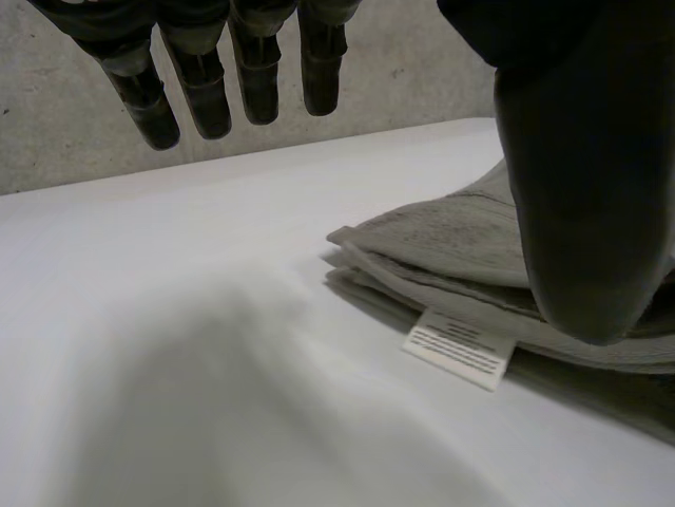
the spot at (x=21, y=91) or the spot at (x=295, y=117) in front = the spot at (x=21, y=91)
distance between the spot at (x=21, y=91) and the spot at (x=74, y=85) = 2.3 in
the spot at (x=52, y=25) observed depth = 20.0 in
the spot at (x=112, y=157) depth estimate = 23.2 in
